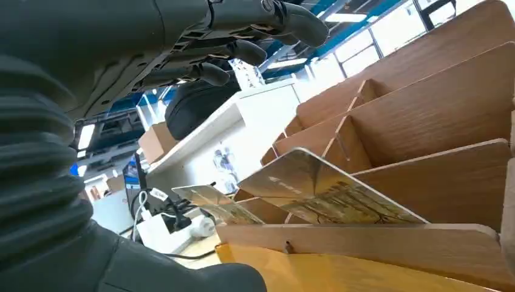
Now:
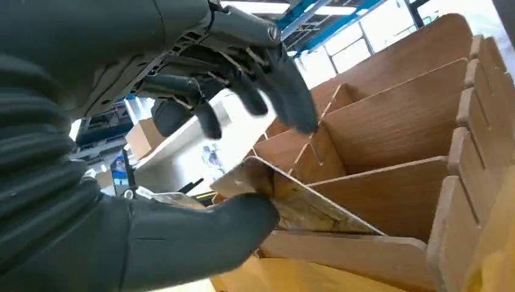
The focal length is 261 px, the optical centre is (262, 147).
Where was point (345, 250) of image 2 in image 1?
[392, 241]
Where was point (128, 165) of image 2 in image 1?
[140, 169]
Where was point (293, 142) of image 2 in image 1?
[318, 137]
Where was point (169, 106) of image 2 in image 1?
[183, 108]
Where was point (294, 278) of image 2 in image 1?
[328, 275]
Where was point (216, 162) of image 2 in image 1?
[228, 166]
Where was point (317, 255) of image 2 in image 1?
[357, 248]
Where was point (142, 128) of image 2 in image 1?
[155, 132]
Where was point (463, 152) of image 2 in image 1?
out of view
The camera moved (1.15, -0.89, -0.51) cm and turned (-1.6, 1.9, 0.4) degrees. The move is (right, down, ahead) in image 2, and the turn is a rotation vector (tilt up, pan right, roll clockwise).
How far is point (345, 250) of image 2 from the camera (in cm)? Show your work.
Same point in image 1: (392, 241)
Lens distortion: small
Corrected for the turn = (392, 241) rotated by (1.6, -1.9, -0.4) degrees = (381, 231)
Disparity in x = 381 − 345 = 36 px
Pixels from centre = 381 − 262 = 119 px
Depth = (focal length × move right − pixels from centre × move ahead) ÷ disparity = (261 × 1.15 − 119 × (-0.51)) ÷ 36 = (300.15 − (-60.69)) ÷ 36 = 360.84 ÷ 36 = 10.0 cm
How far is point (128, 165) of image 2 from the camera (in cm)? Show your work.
Same point in image 1: (140, 169)
Lens distortion: small
Corrected for the turn = (140, 169) rotated by (1.6, -1.9, -0.4) degrees = (130, 163)
Disparity in x = 130 − 128 = 2 px, too small to triangulate
Estimated depth ≈ 115.2 cm
